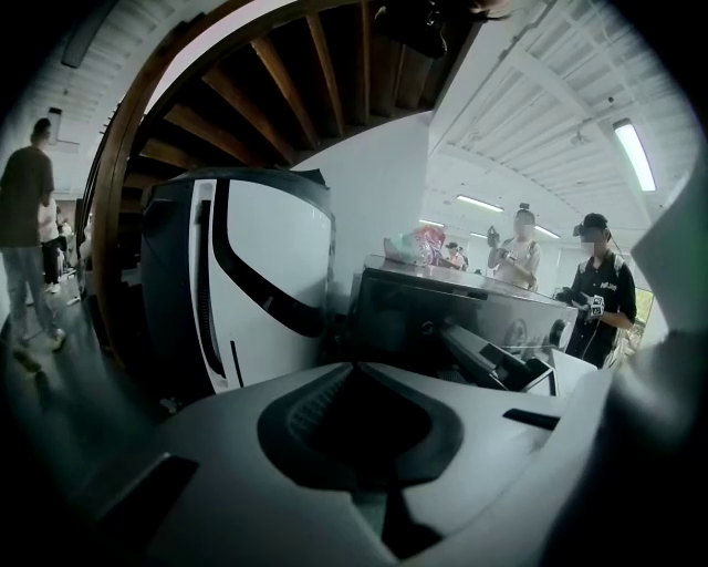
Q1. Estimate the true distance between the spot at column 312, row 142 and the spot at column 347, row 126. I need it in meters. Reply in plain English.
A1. My estimate is 0.44 m.

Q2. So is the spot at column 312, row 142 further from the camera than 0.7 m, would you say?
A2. Yes.

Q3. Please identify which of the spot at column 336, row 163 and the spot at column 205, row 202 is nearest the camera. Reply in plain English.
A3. The spot at column 205, row 202 is closest.

